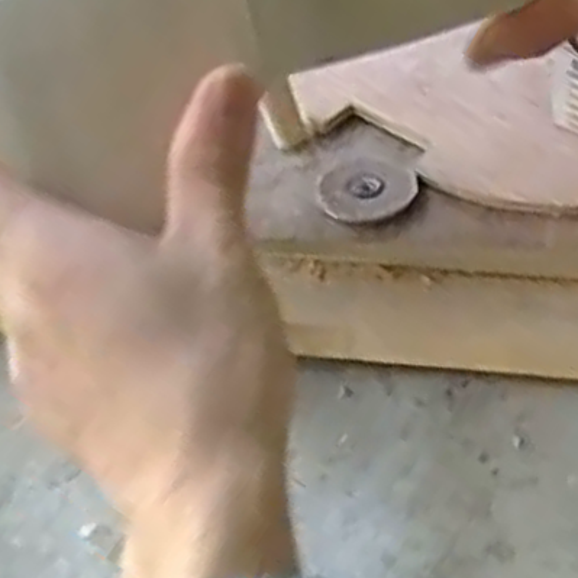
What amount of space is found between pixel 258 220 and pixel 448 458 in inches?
11.50

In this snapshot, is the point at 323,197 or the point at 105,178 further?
the point at 323,197

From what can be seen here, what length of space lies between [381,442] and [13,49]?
70.4 cm

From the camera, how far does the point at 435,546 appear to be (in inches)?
34.75

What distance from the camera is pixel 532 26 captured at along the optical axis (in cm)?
40.4

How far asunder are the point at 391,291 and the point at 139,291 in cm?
73.9

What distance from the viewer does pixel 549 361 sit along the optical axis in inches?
38.68

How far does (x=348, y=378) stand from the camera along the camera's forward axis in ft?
3.421

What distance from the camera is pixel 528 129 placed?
1.031 m

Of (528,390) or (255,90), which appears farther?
(528,390)

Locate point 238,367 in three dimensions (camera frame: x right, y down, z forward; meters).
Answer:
(-0.014, 0.022, 0.303)

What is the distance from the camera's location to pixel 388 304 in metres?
1.022

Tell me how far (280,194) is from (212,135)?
2.394 ft

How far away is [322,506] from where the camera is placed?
0.933 m

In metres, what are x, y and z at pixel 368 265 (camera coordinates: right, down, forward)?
(0.080, -0.023, 1.047)

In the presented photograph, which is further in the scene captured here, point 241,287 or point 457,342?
point 457,342

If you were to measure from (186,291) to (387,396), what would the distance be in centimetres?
72.7

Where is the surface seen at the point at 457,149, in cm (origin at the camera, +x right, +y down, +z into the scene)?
(16.4, -13.6, 102.4)

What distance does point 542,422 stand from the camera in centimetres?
95.6

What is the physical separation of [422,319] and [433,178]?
13.6cm

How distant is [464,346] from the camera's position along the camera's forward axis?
1000mm
